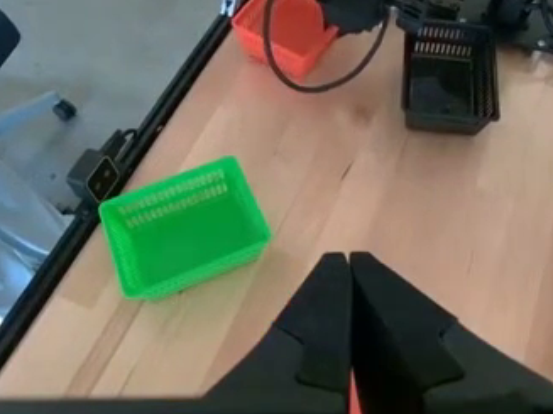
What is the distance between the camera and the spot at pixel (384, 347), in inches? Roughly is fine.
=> 3
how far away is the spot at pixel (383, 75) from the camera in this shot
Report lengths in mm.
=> 721
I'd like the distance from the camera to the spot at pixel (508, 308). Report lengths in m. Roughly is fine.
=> 0.56
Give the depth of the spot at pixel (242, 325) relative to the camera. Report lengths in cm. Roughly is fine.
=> 57
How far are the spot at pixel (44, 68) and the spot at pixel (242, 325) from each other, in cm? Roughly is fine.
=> 148
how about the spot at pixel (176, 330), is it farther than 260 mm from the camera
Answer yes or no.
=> Yes.
